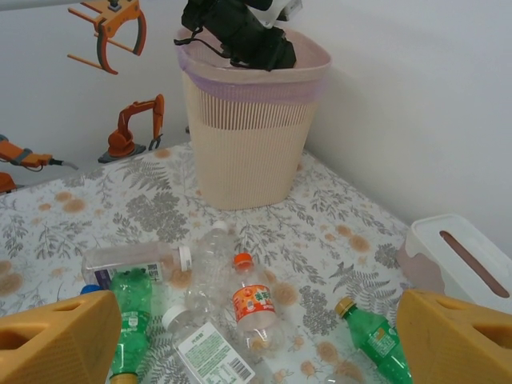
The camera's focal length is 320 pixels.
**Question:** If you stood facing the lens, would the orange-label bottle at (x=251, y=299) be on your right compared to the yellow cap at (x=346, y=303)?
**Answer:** yes

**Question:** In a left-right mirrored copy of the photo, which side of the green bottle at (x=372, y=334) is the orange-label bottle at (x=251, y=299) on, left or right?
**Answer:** right

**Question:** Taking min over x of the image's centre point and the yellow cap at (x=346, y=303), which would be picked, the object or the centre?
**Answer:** the centre

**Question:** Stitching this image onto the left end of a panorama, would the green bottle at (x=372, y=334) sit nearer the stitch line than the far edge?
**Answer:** yes

